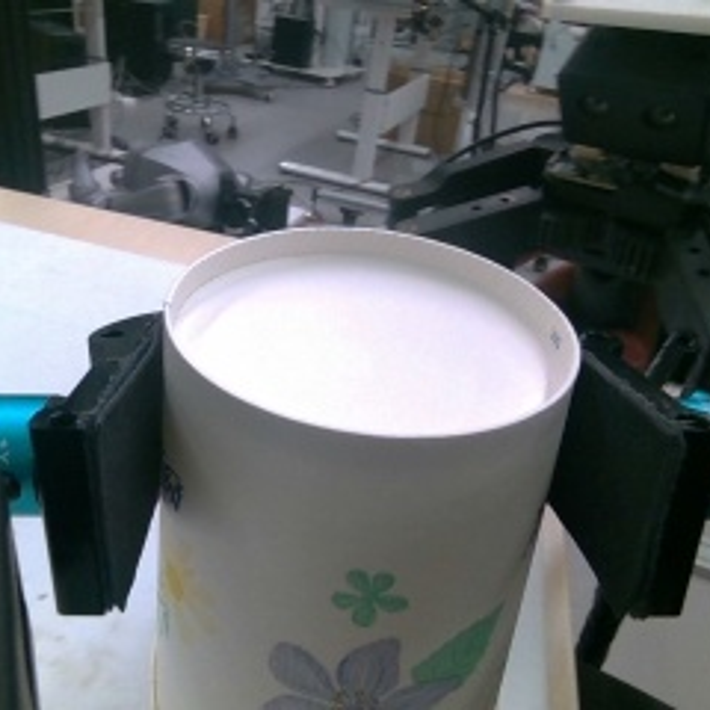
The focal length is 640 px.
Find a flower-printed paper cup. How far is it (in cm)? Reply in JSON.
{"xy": [371, 356], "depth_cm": 9.0}
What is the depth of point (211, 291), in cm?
9.8
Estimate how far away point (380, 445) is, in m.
0.073
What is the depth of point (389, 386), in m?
0.085
